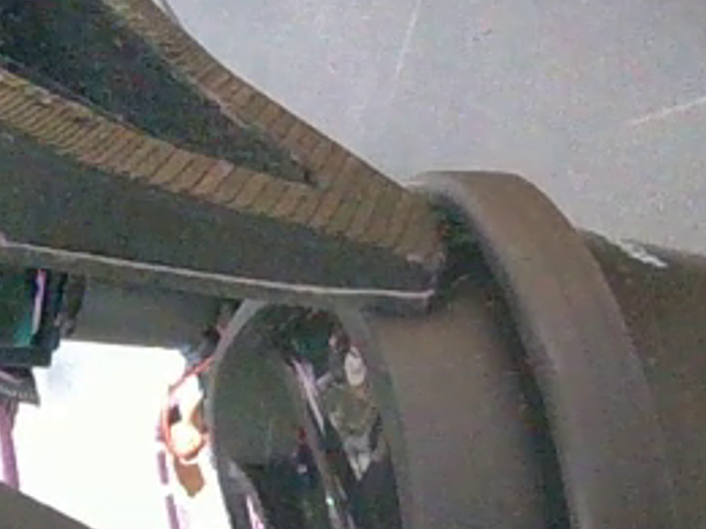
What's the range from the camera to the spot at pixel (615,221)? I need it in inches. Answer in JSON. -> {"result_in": 9.9}
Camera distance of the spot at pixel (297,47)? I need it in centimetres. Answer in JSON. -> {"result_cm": 44.8}
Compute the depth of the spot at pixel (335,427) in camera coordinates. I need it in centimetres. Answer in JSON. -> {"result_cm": 12.4}
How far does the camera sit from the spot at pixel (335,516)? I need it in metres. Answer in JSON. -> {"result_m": 0.126}
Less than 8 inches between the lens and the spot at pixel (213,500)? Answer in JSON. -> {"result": false}
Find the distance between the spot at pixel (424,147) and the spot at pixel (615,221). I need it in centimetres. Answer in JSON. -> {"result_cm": 10.1}
